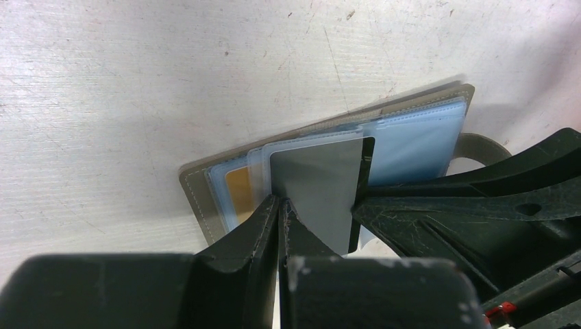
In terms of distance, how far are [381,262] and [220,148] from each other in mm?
109

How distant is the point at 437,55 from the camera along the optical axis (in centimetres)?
14.8

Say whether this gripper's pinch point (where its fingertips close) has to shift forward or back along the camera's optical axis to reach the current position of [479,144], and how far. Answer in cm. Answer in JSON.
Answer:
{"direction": "forward", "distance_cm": 4.9}

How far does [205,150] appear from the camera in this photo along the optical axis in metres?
0.129

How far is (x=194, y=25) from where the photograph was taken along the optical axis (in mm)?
100

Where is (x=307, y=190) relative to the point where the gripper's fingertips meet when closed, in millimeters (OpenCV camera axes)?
(15, -5, 7)

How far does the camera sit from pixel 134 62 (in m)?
0.099

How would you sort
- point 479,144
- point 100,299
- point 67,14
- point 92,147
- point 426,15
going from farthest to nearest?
point 479,144
point 426,15
point 92,147
point 67,14
point 100,299

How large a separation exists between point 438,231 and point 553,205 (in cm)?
4.9

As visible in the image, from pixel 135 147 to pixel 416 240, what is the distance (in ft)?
0.480

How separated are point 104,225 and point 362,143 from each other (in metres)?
0.128

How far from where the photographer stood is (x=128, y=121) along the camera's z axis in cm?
11.0

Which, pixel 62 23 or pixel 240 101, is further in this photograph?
pixel 240 101

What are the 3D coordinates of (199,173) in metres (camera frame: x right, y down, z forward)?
(-0.040, 0.002, 0.135)

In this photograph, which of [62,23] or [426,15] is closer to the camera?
[62,23]

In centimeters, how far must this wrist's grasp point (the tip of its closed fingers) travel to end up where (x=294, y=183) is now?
1.3

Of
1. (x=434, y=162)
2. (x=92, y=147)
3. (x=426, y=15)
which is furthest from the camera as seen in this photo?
(x=434, y=162)

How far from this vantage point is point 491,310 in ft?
0.486

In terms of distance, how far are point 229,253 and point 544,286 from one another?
152 mm

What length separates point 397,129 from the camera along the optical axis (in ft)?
0.510

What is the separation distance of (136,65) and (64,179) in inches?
2.13

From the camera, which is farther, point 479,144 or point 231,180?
point 479,144

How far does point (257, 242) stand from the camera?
8.6 centimetres

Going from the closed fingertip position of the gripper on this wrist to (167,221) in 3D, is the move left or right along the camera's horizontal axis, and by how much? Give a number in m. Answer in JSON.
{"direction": "left", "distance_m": 0.054}

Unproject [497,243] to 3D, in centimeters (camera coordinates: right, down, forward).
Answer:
(10.4, 3.7, 14.5)

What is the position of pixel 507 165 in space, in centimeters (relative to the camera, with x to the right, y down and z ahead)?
(12.1, -0.2, 16.2)

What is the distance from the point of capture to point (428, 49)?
14.4 centimetres
